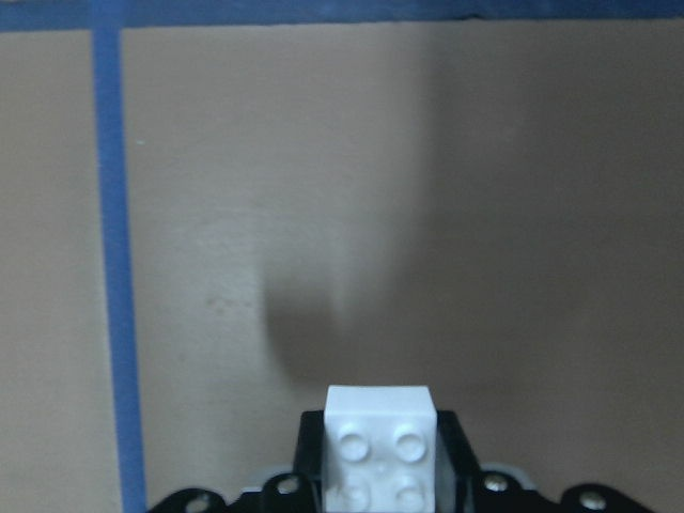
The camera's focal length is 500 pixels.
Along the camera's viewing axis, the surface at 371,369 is 18.7 centimetres out.
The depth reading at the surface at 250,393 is 19.1 centimetres.
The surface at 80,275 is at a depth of 18.7 centimetres.
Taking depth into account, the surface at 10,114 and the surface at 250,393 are 13.5 centimetres apart.
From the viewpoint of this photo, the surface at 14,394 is 19.5 centimetres away.
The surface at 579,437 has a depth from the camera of 18.8 centimetres.
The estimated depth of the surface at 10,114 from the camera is 17.9 centimetres.
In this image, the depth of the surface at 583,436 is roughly 18.7 centimetres.
